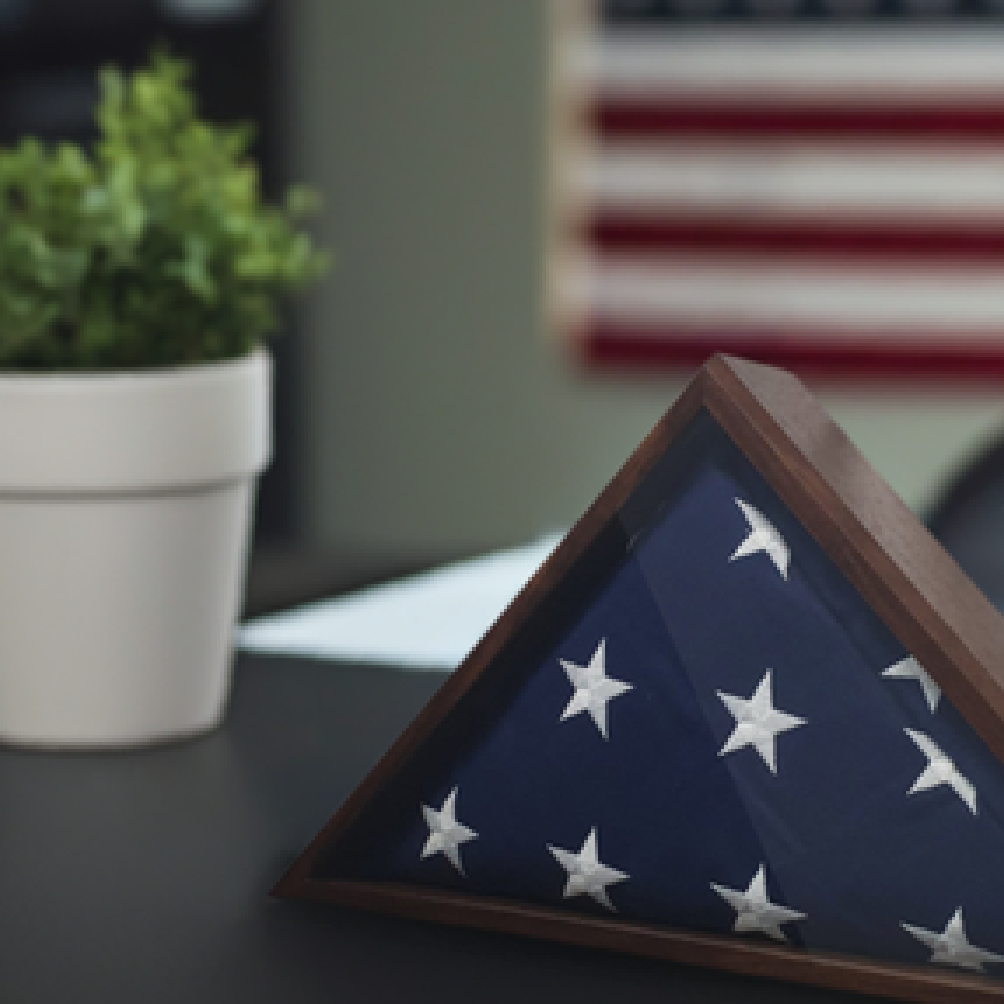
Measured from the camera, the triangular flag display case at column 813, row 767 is 126 cm away.
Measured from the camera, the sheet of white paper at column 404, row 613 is 213 cm away.
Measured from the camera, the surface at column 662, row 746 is 128 cm away.
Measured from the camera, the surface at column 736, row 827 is 126 cm away.
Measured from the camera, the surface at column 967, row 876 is 123 cm away.
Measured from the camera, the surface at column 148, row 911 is 135 cm away.
